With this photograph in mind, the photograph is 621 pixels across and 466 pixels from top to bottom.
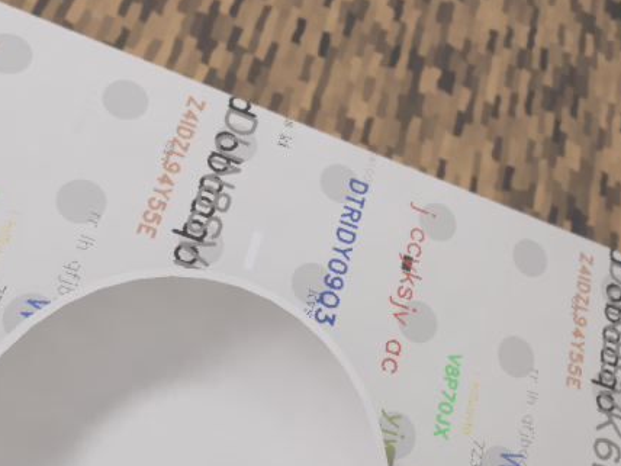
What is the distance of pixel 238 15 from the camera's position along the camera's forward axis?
1193 millimetres

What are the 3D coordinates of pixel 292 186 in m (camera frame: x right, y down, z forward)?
(-0.008, -0.020, 0.260)

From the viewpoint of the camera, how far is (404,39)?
1.299 metres

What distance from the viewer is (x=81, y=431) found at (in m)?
0.199

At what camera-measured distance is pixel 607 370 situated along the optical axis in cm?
27.8

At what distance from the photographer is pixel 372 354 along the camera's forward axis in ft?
0.805

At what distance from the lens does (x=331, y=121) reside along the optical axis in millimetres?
1178

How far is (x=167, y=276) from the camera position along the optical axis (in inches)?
7.62

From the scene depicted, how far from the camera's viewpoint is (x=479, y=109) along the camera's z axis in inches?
51.18

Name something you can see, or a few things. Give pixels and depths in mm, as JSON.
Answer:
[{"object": "bowl", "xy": [155, 459], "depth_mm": 203}]
